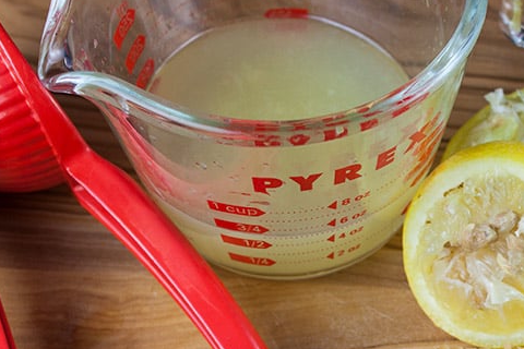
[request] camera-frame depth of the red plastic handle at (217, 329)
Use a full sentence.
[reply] In this image, the depth of the red plastic handle at (217, 329) is roughly 18.0 inches.
